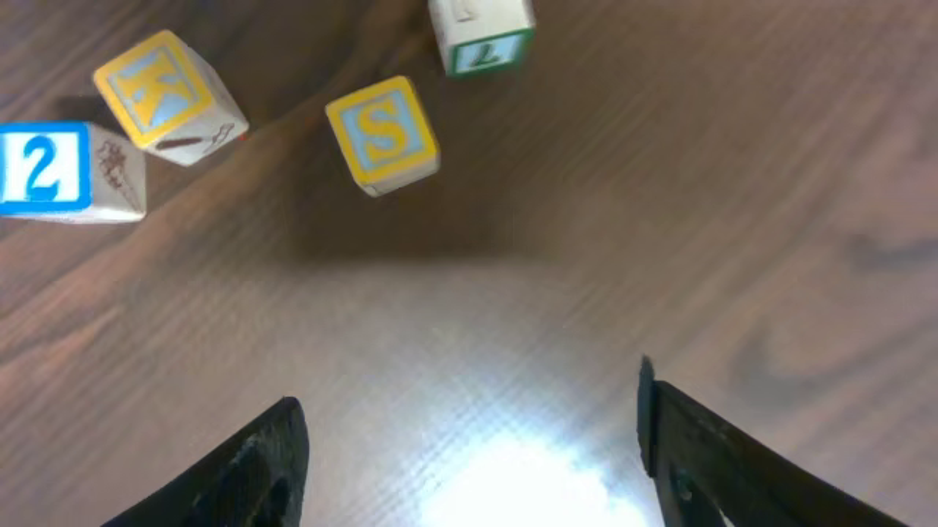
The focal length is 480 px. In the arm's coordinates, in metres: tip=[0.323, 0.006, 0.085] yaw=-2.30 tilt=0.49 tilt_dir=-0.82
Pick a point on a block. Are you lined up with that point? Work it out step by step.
Block: pixel (161, 88)
Where the gripper would land: (454, 363)
Gap right in the picture ≈ -0.098 m
Gap up in the picture ≈ 0.095 m
Picture right, in the arm's axes = (cos(yaw), sin(yaw)) = (cos(-2.30), sin(-2.30)) = (-0.666, -0.746)
Picture up, in the arm's axes = (-sin(yaw), cos(yaw)) = (0.746, -0.666)
Move = gap right × picture right + gap up × picture up = -0.098 × (-0.666, -0.746) + 0.095 × (0.746, -0.666) = (0.136, 0.010) m
New position = tip + move = (0.323, 0.006) + (0.136, 0.010) = (0.459, 0.016) m
Distance to move = √(0.136² + 0.010²) = 0.136 m
Lined up (within 0.02 m)? 0.136 ≥ 0.02, so no
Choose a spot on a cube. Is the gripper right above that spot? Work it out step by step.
Cube: pixel (74, 170)
Where the gripper would land: (454, 363)
Gap right in the picture ≈ -0.125 m
Gap up in the picture ≈ 0.068 m
Picture right, in the arm's axes = (cos(yaw), sin(yaw)) = (cos(-2.30), sin(-2.30)) = (-0.666, -0.746)
Picture up, in the arm's axes = (-sin(yaw), cos(yaw)) = (0.746, -0.666)
Move = gap right × picture right + gap up × picture up = -0.125 × (-0.666, -0.746) + 0.068 × (0.746, -0.666) = (0.134, 0.048) m
New position = tip + move = (0.323, 0.006) + (0.134, 0.048) = (0.457, 0.054) m
Distance to move = √(0.134² + 0.048²) = 0.142 m
Lined up (within 0.02 m)? 0.142 ≥ 0.02, so no
